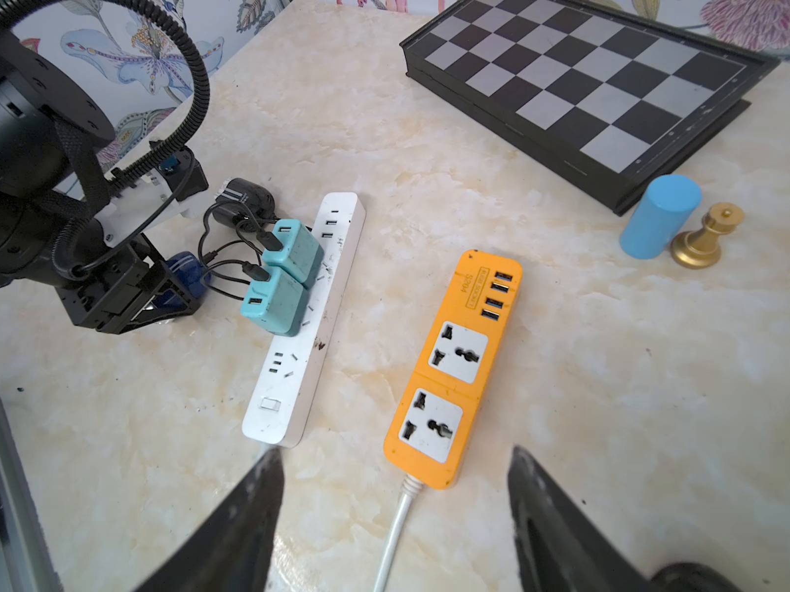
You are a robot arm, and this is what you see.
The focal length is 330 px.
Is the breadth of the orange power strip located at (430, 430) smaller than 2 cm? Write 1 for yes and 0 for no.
0

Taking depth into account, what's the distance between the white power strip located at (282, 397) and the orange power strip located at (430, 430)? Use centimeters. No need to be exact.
Roughly 12 cm

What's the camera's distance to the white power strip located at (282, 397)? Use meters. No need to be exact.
Roughly 0.26 m

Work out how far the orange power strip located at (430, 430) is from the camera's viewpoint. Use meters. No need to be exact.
Roughly 0.22 m

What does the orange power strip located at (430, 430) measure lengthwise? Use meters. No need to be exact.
Roughly 0.16 m

